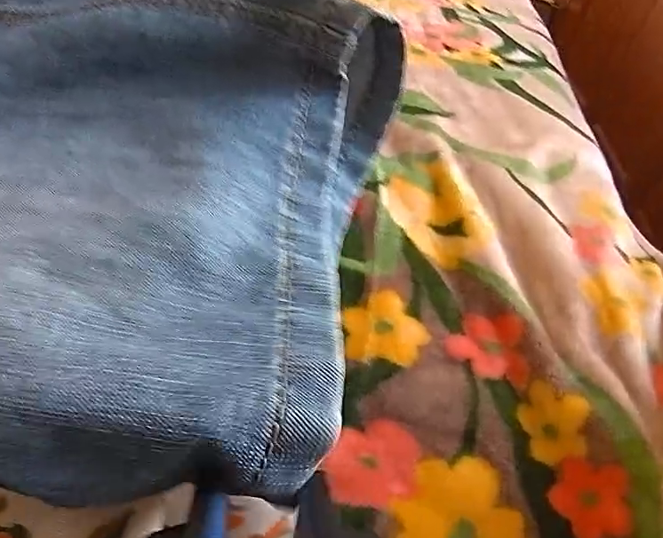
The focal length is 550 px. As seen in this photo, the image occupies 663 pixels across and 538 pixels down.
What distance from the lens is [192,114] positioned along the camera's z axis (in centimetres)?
16.6

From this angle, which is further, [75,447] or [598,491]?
[598,491]

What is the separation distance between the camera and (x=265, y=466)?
0.110 meters

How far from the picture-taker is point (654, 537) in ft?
1.081

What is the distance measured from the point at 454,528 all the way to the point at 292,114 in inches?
11.35

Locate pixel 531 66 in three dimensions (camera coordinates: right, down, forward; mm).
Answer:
(340, -347, 846)

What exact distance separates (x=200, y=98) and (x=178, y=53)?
1.8 centimetres

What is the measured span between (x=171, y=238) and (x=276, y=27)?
0.084 metres

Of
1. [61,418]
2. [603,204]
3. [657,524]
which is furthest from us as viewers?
[603,204]

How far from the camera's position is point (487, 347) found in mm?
434

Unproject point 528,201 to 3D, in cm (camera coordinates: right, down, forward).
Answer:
(21.2, -7.6, 57.0)

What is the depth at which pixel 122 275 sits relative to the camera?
128mm

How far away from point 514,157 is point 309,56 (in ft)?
1.678

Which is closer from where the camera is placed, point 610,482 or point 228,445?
point 228,445

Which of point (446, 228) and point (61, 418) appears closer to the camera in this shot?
point (61, 418)

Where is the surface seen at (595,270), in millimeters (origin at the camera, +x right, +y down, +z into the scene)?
(267, -7, 514)

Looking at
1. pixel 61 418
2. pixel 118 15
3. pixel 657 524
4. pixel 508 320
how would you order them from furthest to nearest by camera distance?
pixel 508 320 > pixel 657 524 > pixel 118 15 > pixel 61 418

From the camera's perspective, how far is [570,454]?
376 mm

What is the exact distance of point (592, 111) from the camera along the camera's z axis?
1552 mm

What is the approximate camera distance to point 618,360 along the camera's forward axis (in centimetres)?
44.0

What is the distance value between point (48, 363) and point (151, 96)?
98mm

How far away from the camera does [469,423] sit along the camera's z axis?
15.23 inches

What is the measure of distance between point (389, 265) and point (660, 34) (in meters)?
1.224
